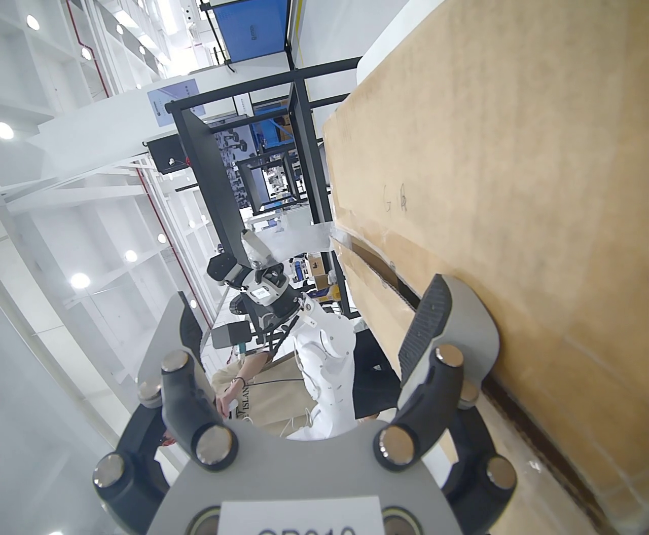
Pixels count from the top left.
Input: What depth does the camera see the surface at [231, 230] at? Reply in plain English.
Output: Roughly 80.7 centimetres.
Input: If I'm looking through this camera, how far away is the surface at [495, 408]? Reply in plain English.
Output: The camera is 8.3 centimetres from the surface at [495, 408].
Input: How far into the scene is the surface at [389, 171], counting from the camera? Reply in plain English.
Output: The surface at [389, 171] sits about 13.0 centimetres away.
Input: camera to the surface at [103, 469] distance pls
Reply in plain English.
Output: Around 5.8 centimetres.
